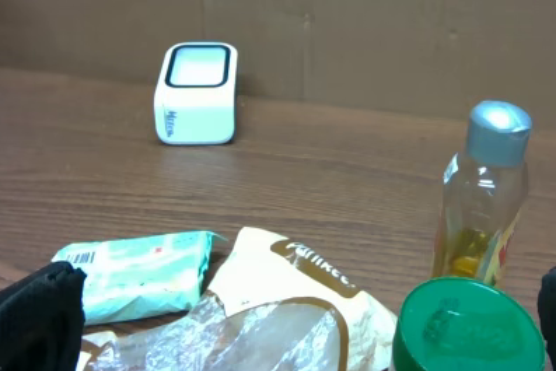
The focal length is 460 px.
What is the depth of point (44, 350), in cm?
7.8
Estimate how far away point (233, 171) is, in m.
0.48
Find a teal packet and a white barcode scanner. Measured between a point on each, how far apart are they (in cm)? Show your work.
Teal packet: at (144, 270), depth: about 31.2 cm
White barcode scanner: at (193, 102), depth: about 50.5 cm
Gap across the image: about 12.5 cm
Depth gap = 50.5 - 31.2 = 19.3 cm
Straight-line distance = sqrt(gap across the image^2 + depth gap^2) = sqrt(12.5^2 + 19.3^2) = 23.0 cm
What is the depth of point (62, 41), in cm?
71.7
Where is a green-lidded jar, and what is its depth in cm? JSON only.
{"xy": [468, 332], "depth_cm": 20.6}
